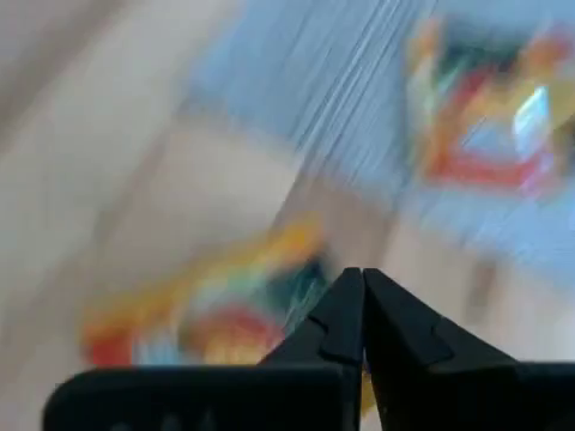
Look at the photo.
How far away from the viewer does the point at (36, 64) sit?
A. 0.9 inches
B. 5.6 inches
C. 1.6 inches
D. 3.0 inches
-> B. 5.6 inches
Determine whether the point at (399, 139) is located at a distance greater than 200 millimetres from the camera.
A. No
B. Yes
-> A. No
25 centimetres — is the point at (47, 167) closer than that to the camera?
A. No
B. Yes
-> B. Yes
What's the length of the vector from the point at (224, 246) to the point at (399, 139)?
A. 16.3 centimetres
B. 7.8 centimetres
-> B. 7.8 centimetres
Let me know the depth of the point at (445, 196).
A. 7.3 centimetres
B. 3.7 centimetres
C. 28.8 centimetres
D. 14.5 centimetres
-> D. 14.5 centimetres
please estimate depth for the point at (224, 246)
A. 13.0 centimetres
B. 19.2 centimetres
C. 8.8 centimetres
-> A. 13.0 centimetres
